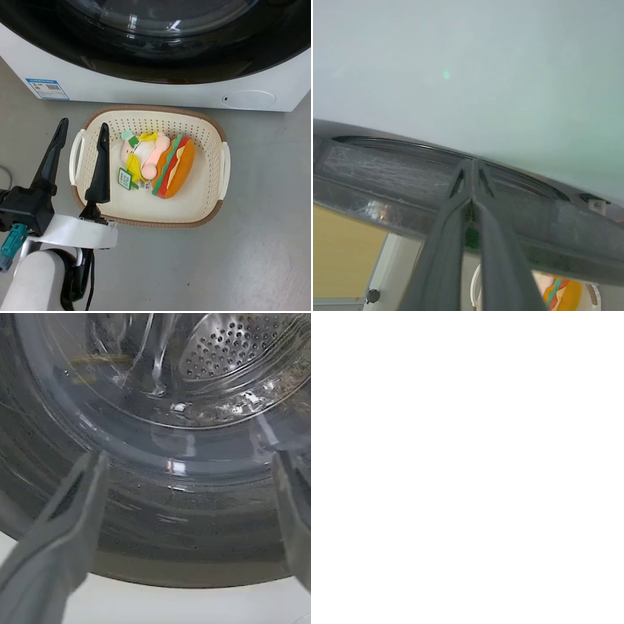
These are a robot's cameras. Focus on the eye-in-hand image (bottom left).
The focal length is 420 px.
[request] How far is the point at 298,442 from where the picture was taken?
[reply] Roughly 37.7 cm.
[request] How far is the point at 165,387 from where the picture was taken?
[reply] Roughly 36.9 cm.
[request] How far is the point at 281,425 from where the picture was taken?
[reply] Roughly 38.4 cm.
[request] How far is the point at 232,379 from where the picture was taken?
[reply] Roughly 36.7 cm.
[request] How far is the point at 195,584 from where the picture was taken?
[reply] Roughly 40.6 cm.
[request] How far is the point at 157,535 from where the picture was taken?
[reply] Roughly 38.5 cm.
